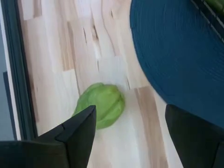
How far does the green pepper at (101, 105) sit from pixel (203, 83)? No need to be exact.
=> 0.17 meters
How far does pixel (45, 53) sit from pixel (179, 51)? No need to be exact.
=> 0.24 meters
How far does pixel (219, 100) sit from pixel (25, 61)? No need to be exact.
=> 0.35 meters
